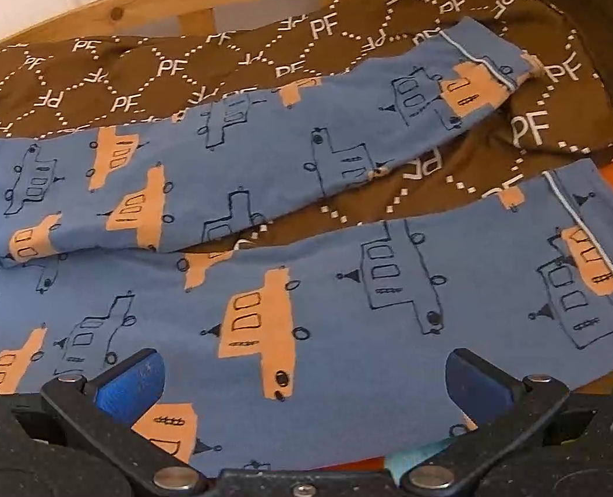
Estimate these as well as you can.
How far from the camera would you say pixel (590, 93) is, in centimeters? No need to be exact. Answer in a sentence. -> Seen from the camera, pixel (590, 93) lies at a depth of 25 centimeters.
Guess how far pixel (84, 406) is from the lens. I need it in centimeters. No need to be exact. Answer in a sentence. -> From where the picture was taken, pixel (84, 406) is about 7 centimeters away.
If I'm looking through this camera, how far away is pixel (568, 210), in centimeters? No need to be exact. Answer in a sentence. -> The z-distance from the camera to pixel (568, 210) is 23 centimeters.
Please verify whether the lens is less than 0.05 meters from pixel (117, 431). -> Nope.
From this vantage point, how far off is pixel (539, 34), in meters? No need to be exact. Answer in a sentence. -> The estimated depth of pixel (539, 34) from the camera is 0.29 meters.
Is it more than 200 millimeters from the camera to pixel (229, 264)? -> Yep.
